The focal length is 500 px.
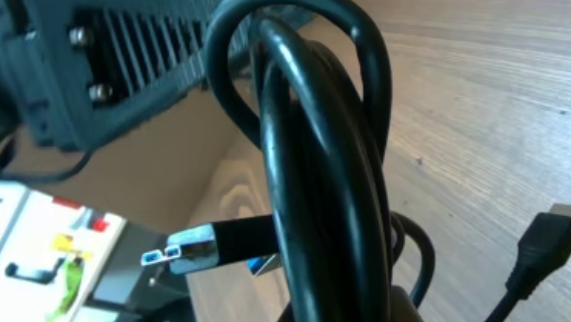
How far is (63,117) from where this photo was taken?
19.3 cm

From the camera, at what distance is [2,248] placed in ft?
8.226

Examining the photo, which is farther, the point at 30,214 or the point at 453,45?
the point at 30,214

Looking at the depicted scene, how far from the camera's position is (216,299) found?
808 millimetres

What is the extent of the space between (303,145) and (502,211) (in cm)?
36.0

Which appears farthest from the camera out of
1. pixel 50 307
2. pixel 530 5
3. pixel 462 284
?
pixel 50 307

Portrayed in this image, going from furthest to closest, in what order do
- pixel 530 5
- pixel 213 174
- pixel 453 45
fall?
pixel 213 174 → pixel 453 45 → pixel 530 5

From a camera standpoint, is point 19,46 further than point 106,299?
No

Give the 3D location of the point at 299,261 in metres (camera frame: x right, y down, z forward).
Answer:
(0.002, 0.014, 0.071)

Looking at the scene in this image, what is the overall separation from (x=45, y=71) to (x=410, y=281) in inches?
14.25

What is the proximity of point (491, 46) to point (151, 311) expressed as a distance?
2313 mm

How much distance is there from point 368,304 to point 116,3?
5.81 inches

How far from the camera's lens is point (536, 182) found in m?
0.371

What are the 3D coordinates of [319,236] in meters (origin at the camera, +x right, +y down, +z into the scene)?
(0.005, 0.011, 0.073)

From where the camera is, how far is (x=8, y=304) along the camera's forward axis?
2583mm

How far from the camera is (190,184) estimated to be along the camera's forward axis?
1042mm

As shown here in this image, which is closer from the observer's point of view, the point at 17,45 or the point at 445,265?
the point at 17,45

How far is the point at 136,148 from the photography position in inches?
38.72

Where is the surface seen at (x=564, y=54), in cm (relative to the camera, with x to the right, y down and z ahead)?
(23.5, -8.9, 38.7)

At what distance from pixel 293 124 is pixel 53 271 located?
2617mm

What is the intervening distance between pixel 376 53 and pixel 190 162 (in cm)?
95.4

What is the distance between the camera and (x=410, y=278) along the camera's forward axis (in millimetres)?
456

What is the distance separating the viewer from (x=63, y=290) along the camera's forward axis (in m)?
2.352
